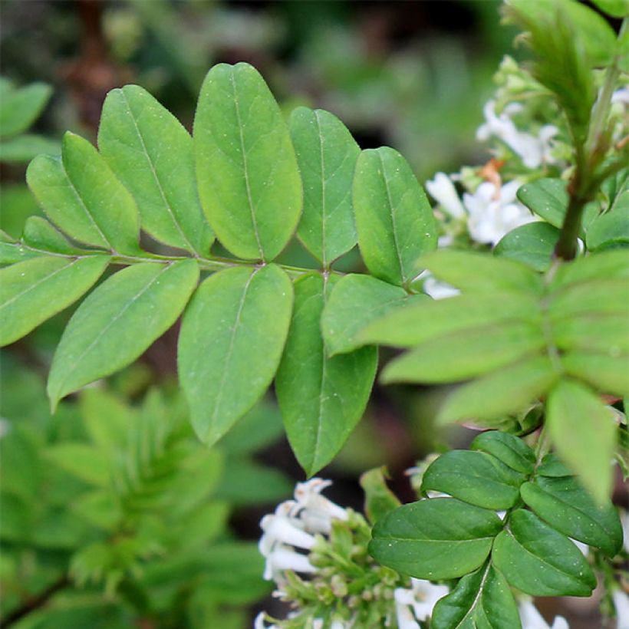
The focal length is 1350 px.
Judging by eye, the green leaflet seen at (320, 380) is 15.7 cm from the camera.
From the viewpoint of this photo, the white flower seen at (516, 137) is 20.0 cm away.
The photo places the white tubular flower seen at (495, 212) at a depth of 18.7 cm.
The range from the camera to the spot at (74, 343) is 15.6 cm.
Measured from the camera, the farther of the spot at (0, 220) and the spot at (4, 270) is the spot at (0, 220).
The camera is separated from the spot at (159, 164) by 16.7 cm.
